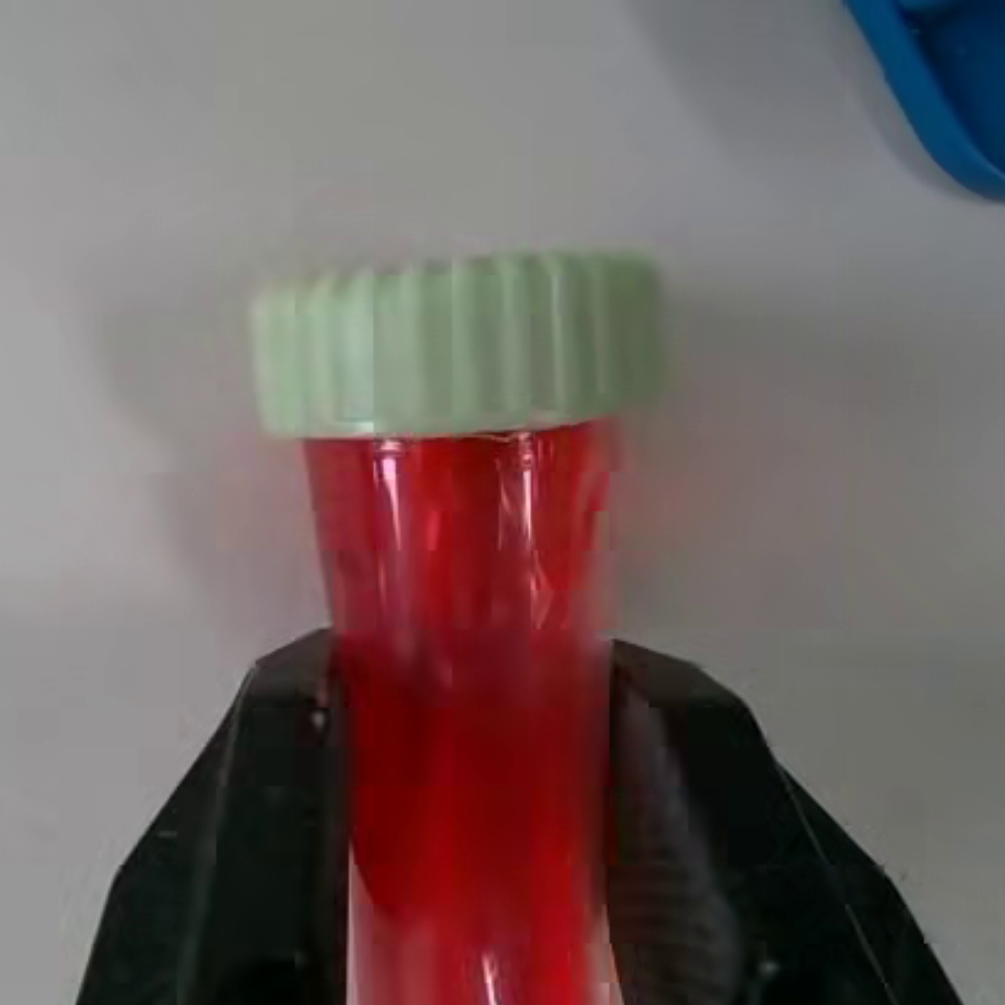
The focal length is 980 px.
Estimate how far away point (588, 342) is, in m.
0.075
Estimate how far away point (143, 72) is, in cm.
9.5
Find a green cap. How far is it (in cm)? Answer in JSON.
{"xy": [517, 342], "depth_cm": 7.3}
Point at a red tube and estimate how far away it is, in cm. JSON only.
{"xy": [458, 541], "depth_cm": 7.9}
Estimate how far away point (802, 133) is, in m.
0.099
